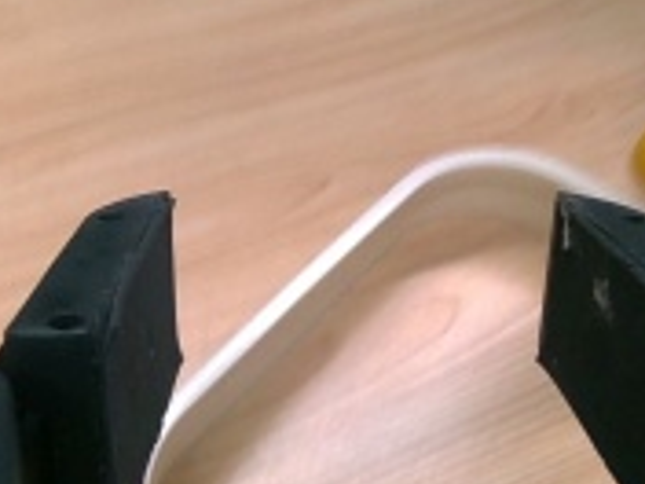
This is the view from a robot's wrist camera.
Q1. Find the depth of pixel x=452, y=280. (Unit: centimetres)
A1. 26.3

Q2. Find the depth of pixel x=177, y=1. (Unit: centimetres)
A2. 34.9

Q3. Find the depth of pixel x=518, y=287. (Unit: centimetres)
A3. 26.2

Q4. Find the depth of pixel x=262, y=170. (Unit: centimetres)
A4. 29.0

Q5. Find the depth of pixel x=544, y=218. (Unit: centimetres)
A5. 27.7

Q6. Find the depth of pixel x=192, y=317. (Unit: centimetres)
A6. 25.3

